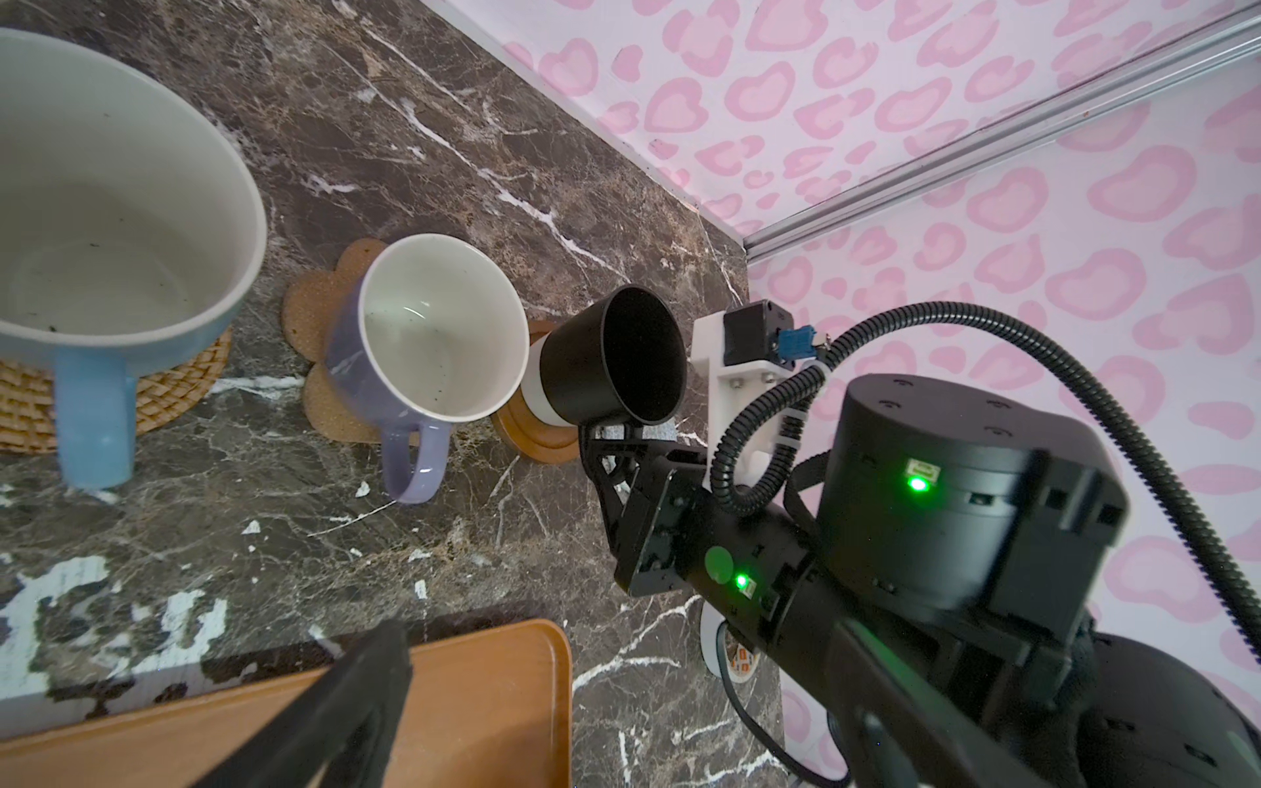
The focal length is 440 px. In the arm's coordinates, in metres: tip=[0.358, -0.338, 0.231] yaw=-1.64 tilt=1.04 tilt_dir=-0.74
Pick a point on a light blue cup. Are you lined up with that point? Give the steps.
Light blue cup: at (102, 224)
Where the gripper would land if lowered straight down: (313, 576)
Offset right in the picture ≈ -0.106 m
Offset up in the picture ≈ 0.146 m
Picture right, in the arm's axes = (cos(yaw), sin(yaw)) = (cos(-1.64), sin(-1.64)) = (-0.069, -0.998)
Picture up, in the arm's axes = (-sin(yaw), cos(yaw)) = (0.998, -0.069)
Move = offset right * picture right + offset up * picture up = -0.106 * (-0.069, -0.998) + 0.146 * (0.998, -0.069) = (0.153, 0.096) m
Target = tip + move = (0.358, -0.338) + (0.153, 0.096) = (0.511, -0.242) m
Length of the move = sqrt(0.153^2 + 0.096^2) = 0.181 m
Lined up (within 0.02 m)? 0.181 >= 0.02, so no
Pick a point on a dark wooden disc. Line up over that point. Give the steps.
Dark wooden disc: at (536, 436)
Where the gripper would land if lowered straight down: (313, 576)
Offset right in the picture ≈ 0.130 m
Offset up in the picture ≈ 0.087 m
Picture right, in the arm's axes = (cos(yaw), sin(yaw)) = (cos(-1.64), sin(-1.64)) = (-0.069, -0.998)
Picture up, in the arm's axes = (-sin(yaw), cos(yaw)) = (0.998, -0.069)
Move = offset right * picture right + offset up * picture up = 0.130 * (-0.069, -0.998) + 0.087 * (0.998, -0.069) = (0.078, -0.136) m
Target = tip + move = (0.358, -0.338) + (0.078, -0.136) = (0.436, -0.474) m
Length of the move = sqrt(0.078^2 + (-0.136)^2) = 0.157 m
Lined up before moving (within 0.02 m)? 0.157 >= 0.02, so no
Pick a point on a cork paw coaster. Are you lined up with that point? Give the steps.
Cork paw coaster: at (318, 320)
Where the gripper would land if lowered straight down: (313, 576)
Offset right in the picture ≈ -0.020 m
Offset up in the picture ≈ 0.131 m
Picture right, in the arm's axes = (cos(yaw), sin(yaw)) = (cos(-1.64), sin(-1.64)) = (-0.069, -0.998)
Picture up, in the arm's axes = (-sin(yaw), cos(yaw)) = (0.998, -0.069)
Move = offset right * picture right + offset up * picture up = -0.020 * (-0.069, -0.998) + 0.131 * (0.998, -0.069) = (0.132, 0.011) m
Target = tip + move = (0.358, -0.338) + (0.132, 0.011) = (0.490, -0.327) m
Length of the move = sqrt(0.132^2 + 0.011^2) = 0.132 m
Lined up (within 0.02 m)? 0.132 >= 0.02, so no
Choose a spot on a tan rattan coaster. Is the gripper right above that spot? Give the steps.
Tan rattan coaster: at (175, 396)
Where the gripper would land if lowered straight down: (313, 576)
Offset right in the picture ≈ -0.070 m
Offset up in the picture ≈ 0.079 m
Picture right, in the arm's axes = (cos(yaw), sin(yaw)) = (cos(-1.64), sin(-1.64)) = (-0.069, -0.998)
Picture up, in the arm's axes = (-sin(yaw), cos(yaw)) = (0.998, -0.069)
Move = offset right * picture right + offset up * picture up = -0.070 * (-0.069, -0.998) + 0.079 * (0.998, -0.069) = (0.084, 0.064) m
Target = tip + move = (0.358, -0.338) + (0.084, 0.064) = (0.442, -0.274) m
Length of the move = sqrt(0.084^2 + 0.064^2) = 0.106 m
Lined up (within 0.02 m)? 0.106 >= 0.02, so no
